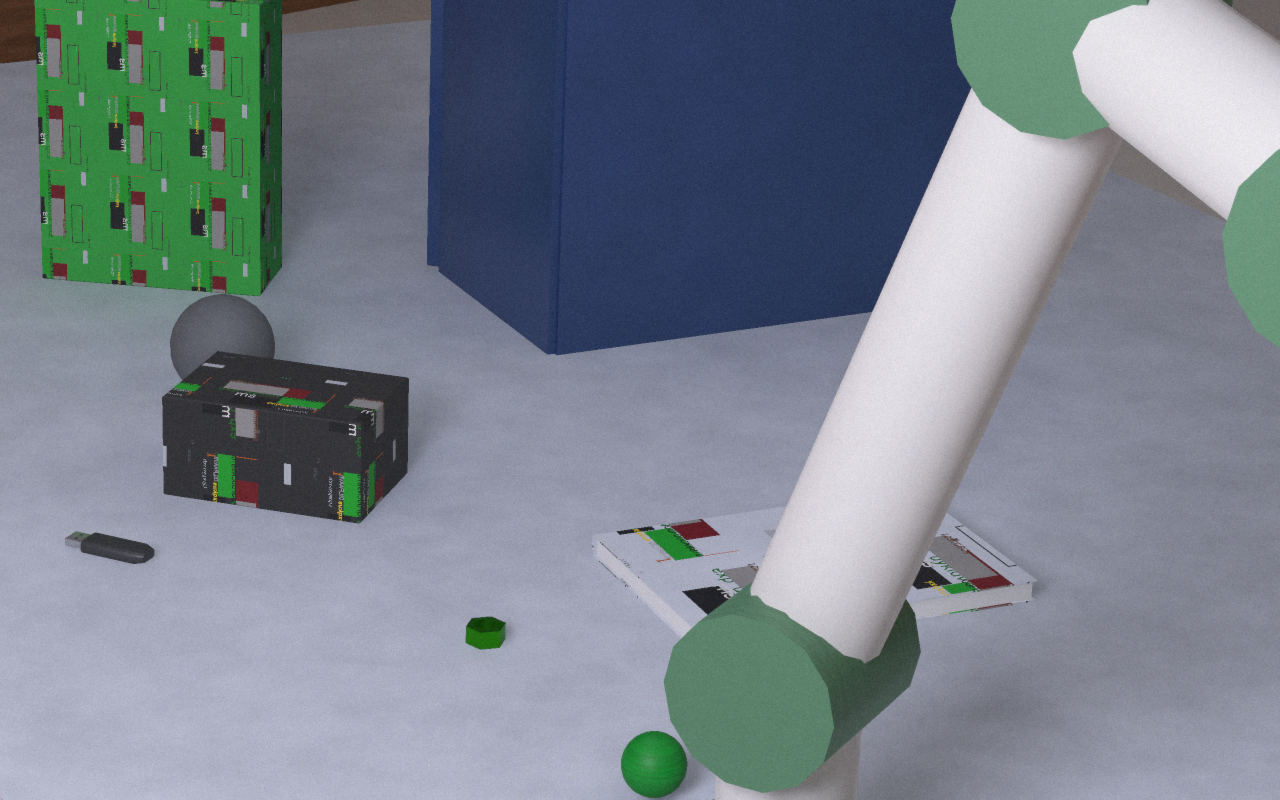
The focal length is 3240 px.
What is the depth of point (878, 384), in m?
1.352
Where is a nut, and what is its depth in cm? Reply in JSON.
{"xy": [485, 632], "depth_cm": 174.0}
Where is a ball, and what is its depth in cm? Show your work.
Location: (219, 332)
Edges: (170, 343), (267, 321)
Span in the image = sqrt((267 - 170)^2 + (343 - 321)^2) = 99 px
Physical span ≈ 6.3 cm
Depth = focal length * physical span / span in the image = 3240 * 6.3 / 99 = 206.2 cm
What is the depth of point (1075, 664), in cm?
175.5
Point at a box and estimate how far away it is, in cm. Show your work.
Location: (285, 436)
Edges: (162, 419), (407, 453)
Span in the image = sqrt((407 - 162)^2 + (453 - 419)^2) = 247 px
Physical span ≈ 14.9 cm
Depth = focal length * physical span / span in the image = 3240 * 14.9 / 247 = 195.4 cm
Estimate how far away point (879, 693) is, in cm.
143.8
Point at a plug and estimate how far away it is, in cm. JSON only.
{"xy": [111, 547], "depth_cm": 183.1}
